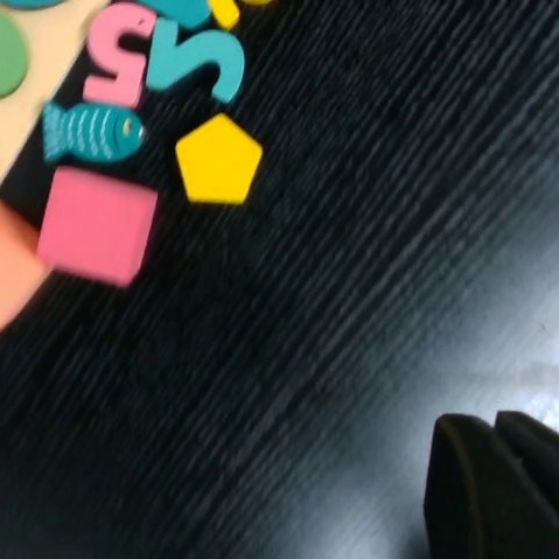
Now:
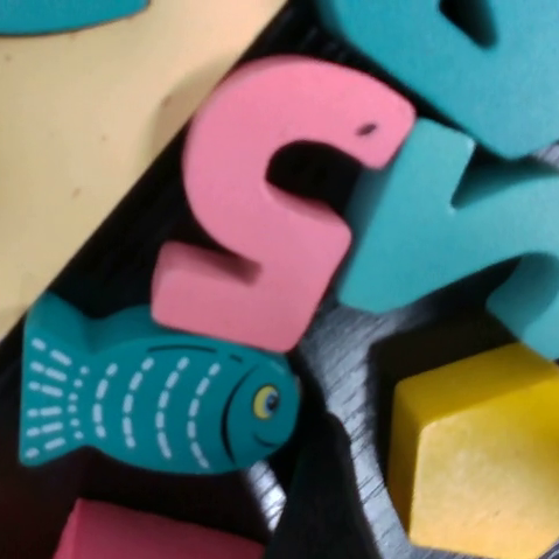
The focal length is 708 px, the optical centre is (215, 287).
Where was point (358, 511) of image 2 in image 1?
on the gripper
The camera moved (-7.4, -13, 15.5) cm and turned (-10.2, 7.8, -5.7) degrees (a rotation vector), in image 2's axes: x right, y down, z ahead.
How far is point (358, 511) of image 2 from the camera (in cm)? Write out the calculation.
Match in image 1: it moves with the camera, so can't triangulate
Depth by eye ≈ 8.3 cm
